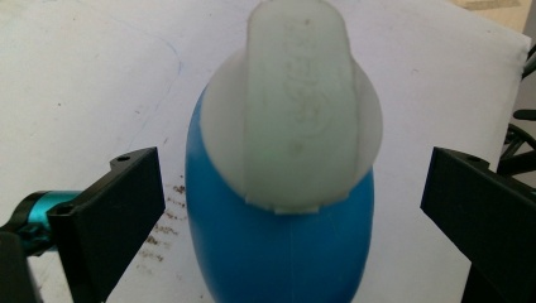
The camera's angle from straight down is 17 deg.
